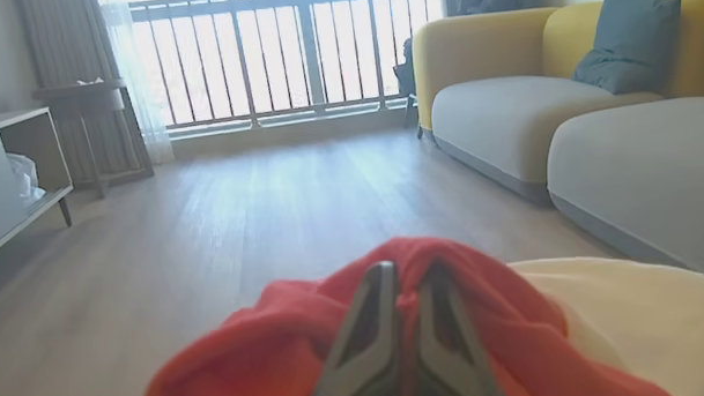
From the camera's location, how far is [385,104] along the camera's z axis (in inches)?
152.52

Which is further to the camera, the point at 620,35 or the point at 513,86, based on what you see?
the point at 513,86

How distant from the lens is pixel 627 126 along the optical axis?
1374 mm

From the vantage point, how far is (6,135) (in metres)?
2.37

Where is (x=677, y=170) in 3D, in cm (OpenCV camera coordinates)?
(68.7, -6.0, 112.8)

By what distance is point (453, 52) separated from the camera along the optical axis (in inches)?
111.53

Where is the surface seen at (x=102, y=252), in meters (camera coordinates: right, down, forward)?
(-0.891, 0.196, 2.160)

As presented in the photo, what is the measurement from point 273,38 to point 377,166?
4.639ft

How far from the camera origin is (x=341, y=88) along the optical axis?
3864 millimetres

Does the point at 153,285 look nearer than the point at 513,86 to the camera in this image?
Yes

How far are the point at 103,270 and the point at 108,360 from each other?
2.165 ft

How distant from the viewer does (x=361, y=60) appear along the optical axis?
383.6cm

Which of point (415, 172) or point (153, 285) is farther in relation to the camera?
point (415, 172)

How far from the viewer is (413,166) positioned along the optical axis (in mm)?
2681

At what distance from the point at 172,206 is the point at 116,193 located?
21.69 inches

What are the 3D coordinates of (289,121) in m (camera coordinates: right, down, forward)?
(-0.395, -0.493, 3.772)

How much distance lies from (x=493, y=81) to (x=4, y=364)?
2.02 metres

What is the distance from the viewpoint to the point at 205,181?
3.01m

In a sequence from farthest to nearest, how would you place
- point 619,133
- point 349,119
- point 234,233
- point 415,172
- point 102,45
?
point 349,119 → point 102,45 → point 415,172 → point 234,233 → point 619,133

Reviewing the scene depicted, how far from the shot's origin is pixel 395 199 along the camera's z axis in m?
2.23

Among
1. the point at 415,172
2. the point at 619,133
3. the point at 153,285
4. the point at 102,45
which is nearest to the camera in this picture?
the point at 619,133

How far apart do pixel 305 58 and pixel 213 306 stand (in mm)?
2492

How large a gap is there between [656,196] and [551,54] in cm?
165.2
